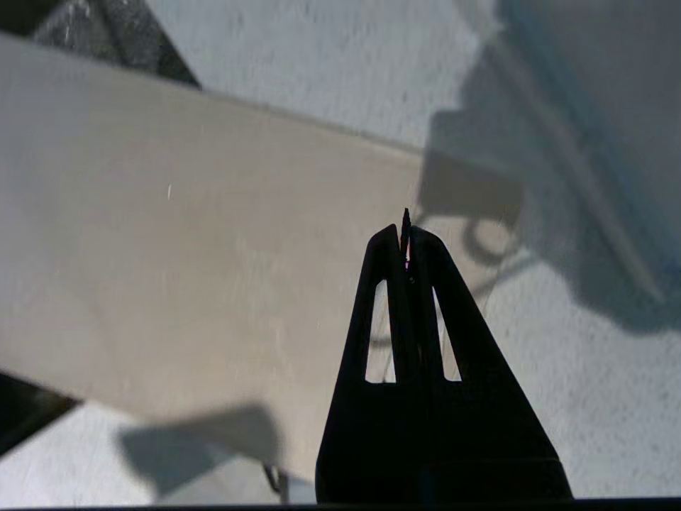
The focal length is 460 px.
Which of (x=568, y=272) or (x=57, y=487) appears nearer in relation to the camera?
(x=568, y=272)

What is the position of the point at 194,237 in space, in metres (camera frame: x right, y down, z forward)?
(-0.098, -0.012, 0.313)

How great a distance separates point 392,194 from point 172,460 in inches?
10.63

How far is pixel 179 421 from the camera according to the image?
13.73 inches

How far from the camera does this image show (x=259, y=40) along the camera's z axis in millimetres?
284

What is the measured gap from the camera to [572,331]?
277 mm

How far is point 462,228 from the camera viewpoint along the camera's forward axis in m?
0.28

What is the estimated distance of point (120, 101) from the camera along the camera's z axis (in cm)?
30.5

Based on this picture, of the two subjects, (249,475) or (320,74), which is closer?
(320,74)

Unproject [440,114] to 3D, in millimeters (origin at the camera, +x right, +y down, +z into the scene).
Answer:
(59, -84, 270)

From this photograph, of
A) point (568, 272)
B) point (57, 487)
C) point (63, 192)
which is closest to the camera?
point (568, 272)

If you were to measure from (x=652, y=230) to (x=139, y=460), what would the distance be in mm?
395

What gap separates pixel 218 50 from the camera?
0.954 feet

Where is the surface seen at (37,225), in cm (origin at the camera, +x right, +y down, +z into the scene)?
(-21.9, -2.2, 33.8)

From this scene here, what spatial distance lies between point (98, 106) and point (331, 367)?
9.16 inches

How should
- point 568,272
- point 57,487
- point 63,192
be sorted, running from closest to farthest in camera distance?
point 568,272
point 63,192
point 57,487

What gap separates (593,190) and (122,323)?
0.33 metres

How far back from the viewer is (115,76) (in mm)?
303

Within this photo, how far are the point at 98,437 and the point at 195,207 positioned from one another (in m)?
0.21

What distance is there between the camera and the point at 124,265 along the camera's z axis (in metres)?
0.33

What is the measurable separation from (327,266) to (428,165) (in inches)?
3.54

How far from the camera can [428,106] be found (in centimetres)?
27.1
